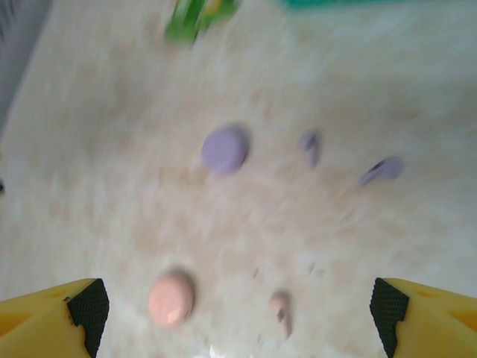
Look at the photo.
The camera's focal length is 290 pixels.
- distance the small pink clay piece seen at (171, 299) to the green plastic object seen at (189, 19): 353 millimetres.
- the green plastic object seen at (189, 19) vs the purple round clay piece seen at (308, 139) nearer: The purple round clay piece.
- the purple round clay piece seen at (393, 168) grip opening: 17 millimetres.
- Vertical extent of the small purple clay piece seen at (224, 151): 21 millimetres.
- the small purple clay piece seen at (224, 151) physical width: 49 millimetres.
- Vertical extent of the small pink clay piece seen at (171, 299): 16 millimetres.
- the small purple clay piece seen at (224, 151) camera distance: 297 millimetres.
